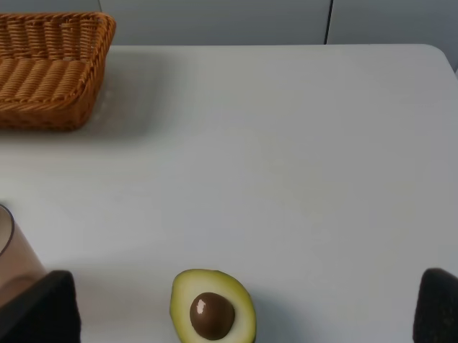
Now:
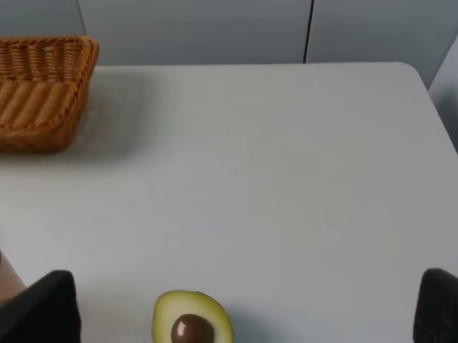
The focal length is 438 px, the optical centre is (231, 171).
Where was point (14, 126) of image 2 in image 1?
[29, 100]
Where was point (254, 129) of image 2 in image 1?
[275, 109]
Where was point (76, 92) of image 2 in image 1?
[92, 68]
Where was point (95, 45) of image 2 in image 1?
[112, 21]
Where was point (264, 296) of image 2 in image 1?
[285, 278]
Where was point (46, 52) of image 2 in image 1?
[62, 28]
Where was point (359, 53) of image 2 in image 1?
[383, 36]
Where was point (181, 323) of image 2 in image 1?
[200, 301]
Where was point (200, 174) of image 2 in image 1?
[219, 153]
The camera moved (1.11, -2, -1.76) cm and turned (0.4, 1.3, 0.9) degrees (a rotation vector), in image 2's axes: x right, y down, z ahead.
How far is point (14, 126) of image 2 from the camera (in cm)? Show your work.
In image 1: (29, 100)
Lens distortion: small
Without the rotation = (29, 100) rotated by (-0.4, -1.3, -0.9) degrees = (16, 106)
Parallax in y = 106 - 126 = -20 px
Pixels from centre = 106 - 171 = -65 px
Depth = (focal length * move down - pixels from centre * move ahead) / parallax = (438 * (-2) - (-65) * (-1.76)) / (-20) = (-876 - 114.4) / (-20) = -990.4 / (-20) = 49.5 cm
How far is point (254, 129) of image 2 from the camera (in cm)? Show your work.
In image 1: (275, 109)
Lens distortion: small
Without the rotation = (275, 109) rotated by (-0.4, -1.3, -0.9) degrees = (264, 112)
Parallax in y = 112 - 129 = -17 px
Pixels from centre = 112 - 171 = -59 px
Depth = (focal length * move down - pixels from centre * move ahead) / parallax = (438 * (-2) - (-59) * (-1.76)) / (-17) = (-876 - 103.84) / (-17) = -979.84 / (-17) = 57.6 cm
